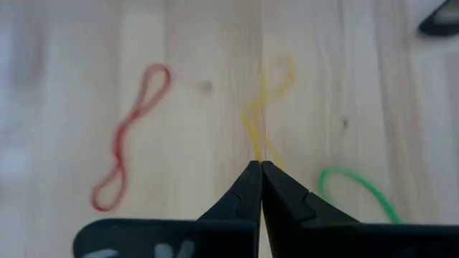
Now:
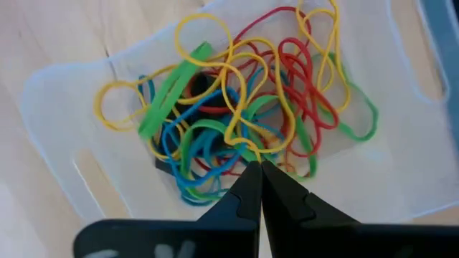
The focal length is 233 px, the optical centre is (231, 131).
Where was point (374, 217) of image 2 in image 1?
out of view
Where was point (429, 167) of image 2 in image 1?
out of view
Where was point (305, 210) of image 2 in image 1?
on the gripper
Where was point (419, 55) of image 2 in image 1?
out of view
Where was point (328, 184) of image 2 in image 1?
out of view
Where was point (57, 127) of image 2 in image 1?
out of view
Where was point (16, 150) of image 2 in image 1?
out of view
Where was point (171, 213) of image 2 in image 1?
out of view
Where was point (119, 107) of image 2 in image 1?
out of view
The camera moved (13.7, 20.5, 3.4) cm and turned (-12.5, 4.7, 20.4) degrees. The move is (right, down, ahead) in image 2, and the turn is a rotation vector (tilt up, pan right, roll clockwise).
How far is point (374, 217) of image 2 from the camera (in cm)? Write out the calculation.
In image 1: out of view, so can't triangulate
Depth by eye ≈ 18.9 cm
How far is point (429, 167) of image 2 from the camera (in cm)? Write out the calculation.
In image 1: out of view, so can't triangulate
Depth by eye ≈ 17.9 cm
